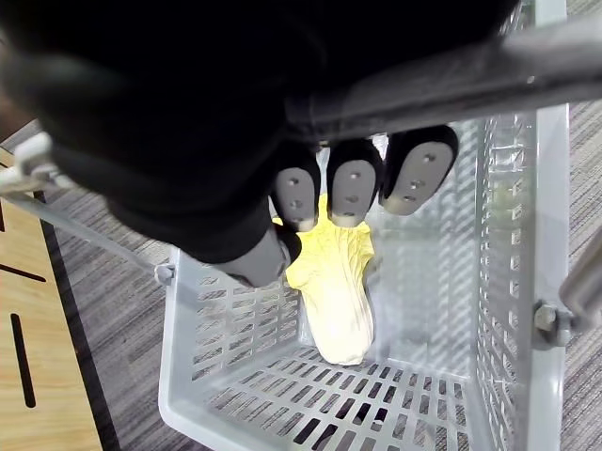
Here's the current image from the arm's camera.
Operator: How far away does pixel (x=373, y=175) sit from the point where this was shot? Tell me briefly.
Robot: Approximately 8.7 centimetres.
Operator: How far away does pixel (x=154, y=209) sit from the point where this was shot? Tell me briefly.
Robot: Approximately 6.1 centimetres.
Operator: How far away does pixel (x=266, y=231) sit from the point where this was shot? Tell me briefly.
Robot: Approximately 8.7 centimetres.
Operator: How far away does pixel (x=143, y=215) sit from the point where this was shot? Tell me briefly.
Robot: Approximately 6.3 centimetres.
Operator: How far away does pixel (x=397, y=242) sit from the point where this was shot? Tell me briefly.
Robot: Approximately 32.9 centimetres.
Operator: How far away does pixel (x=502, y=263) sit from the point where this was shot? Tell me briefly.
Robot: Approximately 18.8 centimetres.
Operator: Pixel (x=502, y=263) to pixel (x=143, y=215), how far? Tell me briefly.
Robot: Around 21.5 centimetres.
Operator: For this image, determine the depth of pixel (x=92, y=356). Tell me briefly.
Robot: I'd say 77.0 centimetres.
